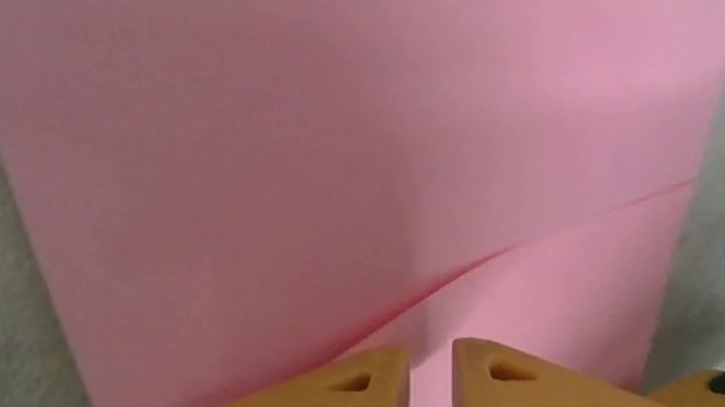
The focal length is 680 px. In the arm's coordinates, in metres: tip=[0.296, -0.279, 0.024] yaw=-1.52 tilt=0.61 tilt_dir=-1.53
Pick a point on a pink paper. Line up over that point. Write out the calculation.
Pink paper: pixel (339, 6)
Spot straight below the gripper: (407, 350)
Gap right in the picture: about -0.008 m
Gap up in the picture: about 0.052 m
Picture right, in the arm's axes = (cos(yaw), sin(yaw)) = (cos(-1.52), sin(-1.52)) = (0.051, -0.999)
Picture up, in the arm's axes = (-sin(yaw), cos(yaw)) = (0.999, 0.051)
Move = gap right * picture right + gap up * picture up = -0.008 * (0.051, -0.999) + 0.052 * (0.999, 0.051) = (0.052, 0.011) m
New position = tip + move = (0.296, -0.279) + (0.052, 0.011) = (0.348, -0.268) m
Length of the move = sqrt(0.052^2 + 0.011^2) = 0.053 m
Lined up already (within 0.02 m)? 0.053 >= 0.02, so no
